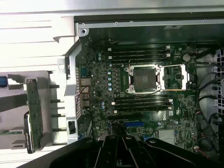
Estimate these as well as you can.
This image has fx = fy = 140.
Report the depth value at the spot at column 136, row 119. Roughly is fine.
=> Somewhere near 14 in.
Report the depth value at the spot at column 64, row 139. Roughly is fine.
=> Somewhere near 15 in.
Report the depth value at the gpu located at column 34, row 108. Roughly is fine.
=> Somewhere near 12 in.
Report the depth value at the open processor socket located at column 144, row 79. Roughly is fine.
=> Somewhere near 14 in.
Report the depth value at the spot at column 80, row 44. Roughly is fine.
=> Somewhere near 9 in.
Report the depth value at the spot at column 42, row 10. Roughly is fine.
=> Somewhere near 14 in.
